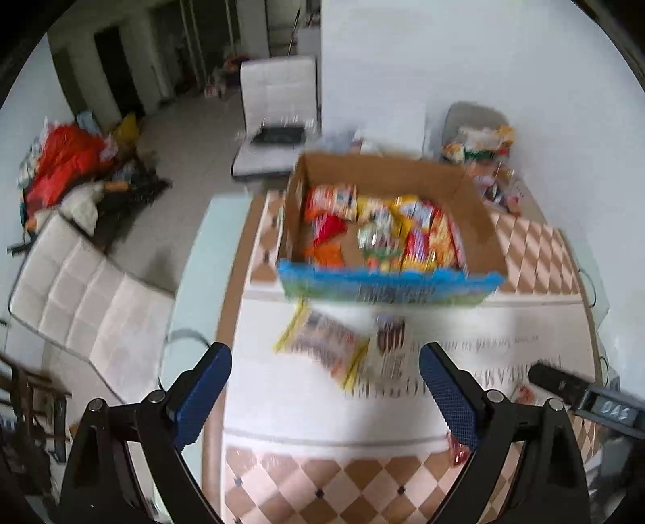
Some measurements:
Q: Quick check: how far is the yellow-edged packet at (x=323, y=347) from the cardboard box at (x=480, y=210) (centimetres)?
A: ~34.9 centimetres
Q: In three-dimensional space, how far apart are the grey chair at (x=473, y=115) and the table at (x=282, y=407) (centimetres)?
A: Best guess: 128.8 centimetres.
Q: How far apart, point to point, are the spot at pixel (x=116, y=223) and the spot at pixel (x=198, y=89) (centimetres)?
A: They're about 301.8 centimetres apart.
